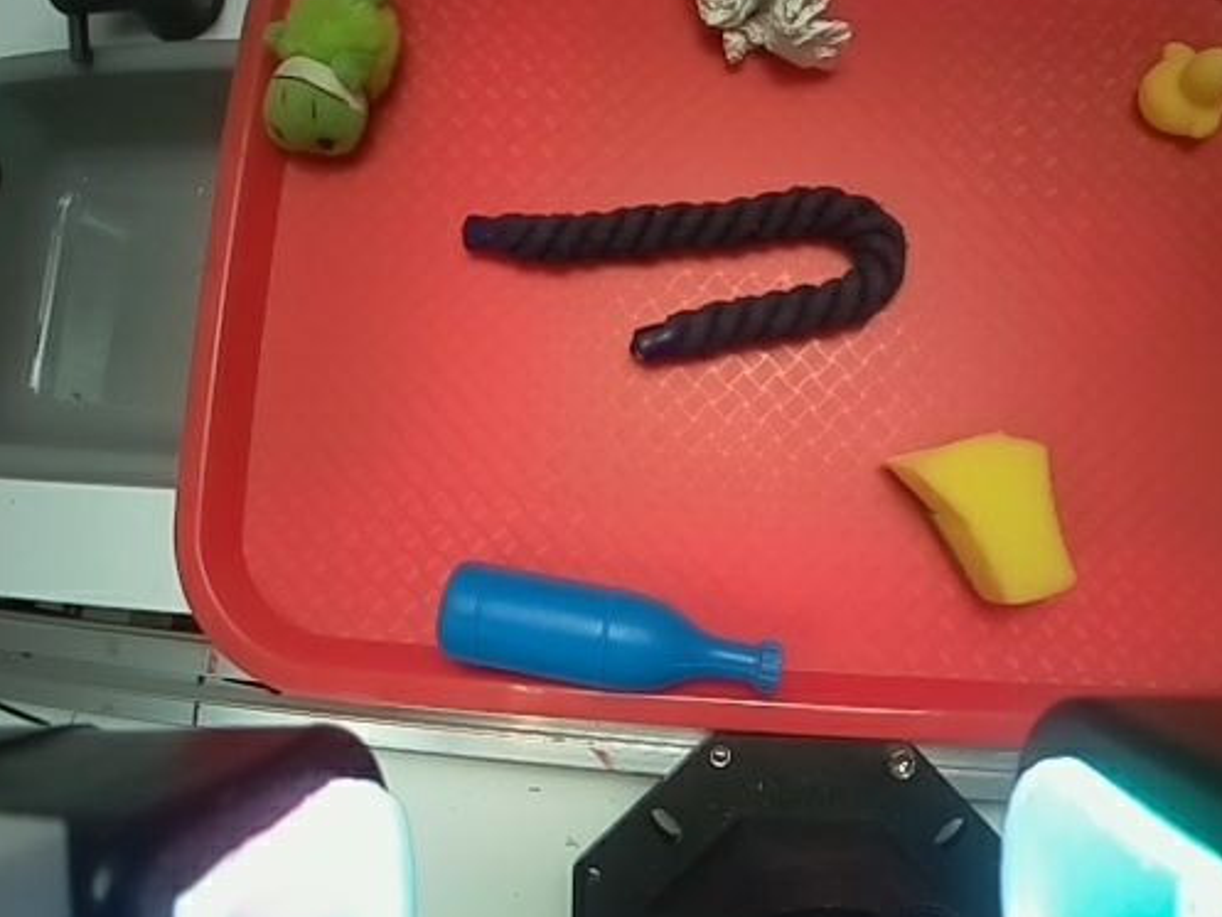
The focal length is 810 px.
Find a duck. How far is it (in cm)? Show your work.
Pixel: (1183, 92)
Edge pixels: (1169, 134), (1202, 50)
Apparent size = sqrt((1202 - 1169)^2 + (134 - 50)^2) = 90 px
True size ≈ 3.1 cm
Depth = focal length * true size / apparent size = 810 * 3.1 / 90 = 27.9 cm
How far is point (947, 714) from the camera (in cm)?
26.2
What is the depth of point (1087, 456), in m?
0.283
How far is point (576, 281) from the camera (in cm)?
29.7
